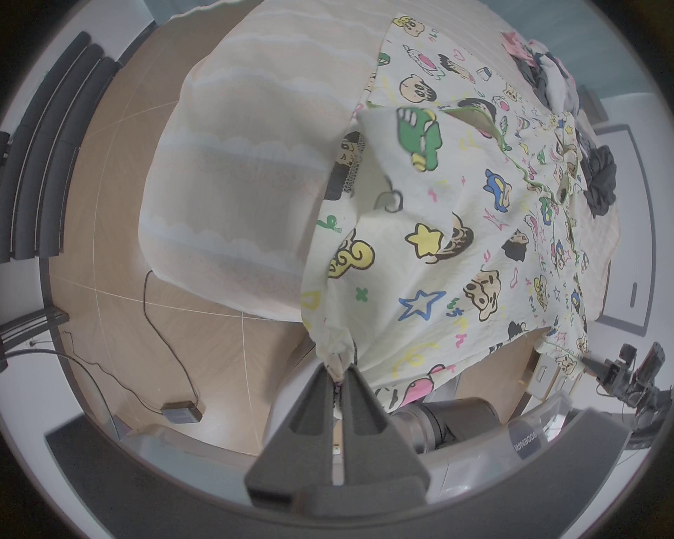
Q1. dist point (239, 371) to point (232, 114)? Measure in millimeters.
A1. 729

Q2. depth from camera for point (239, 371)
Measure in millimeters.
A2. 566

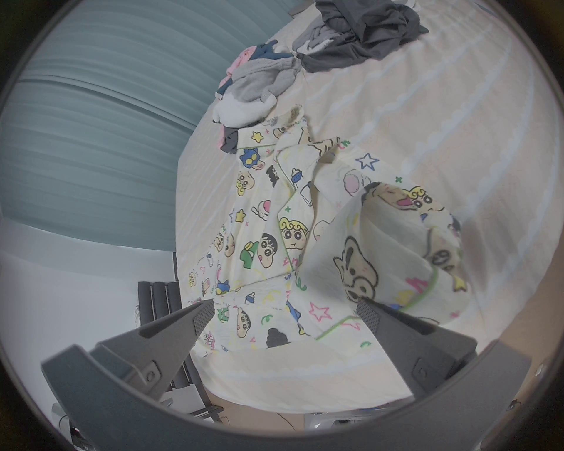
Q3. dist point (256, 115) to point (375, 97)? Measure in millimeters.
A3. 264

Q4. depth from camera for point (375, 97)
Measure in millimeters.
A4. 164

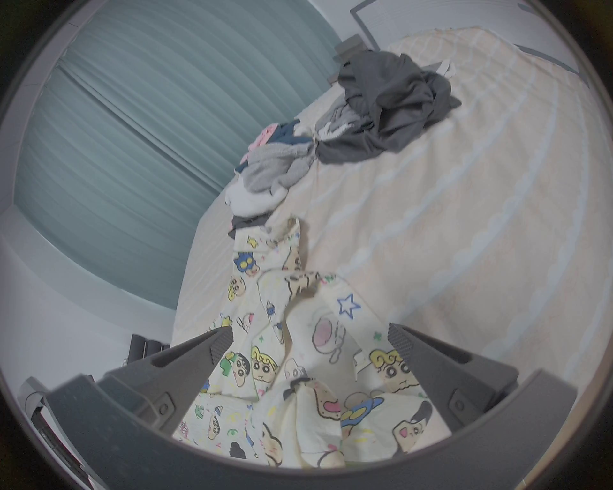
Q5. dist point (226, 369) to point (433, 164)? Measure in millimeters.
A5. 442

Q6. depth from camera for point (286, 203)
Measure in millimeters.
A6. 364

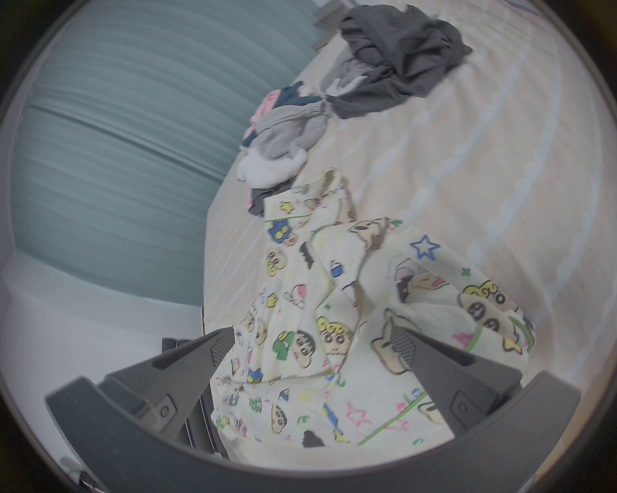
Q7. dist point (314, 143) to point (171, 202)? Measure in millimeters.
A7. 1382

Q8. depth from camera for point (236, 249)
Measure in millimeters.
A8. 485

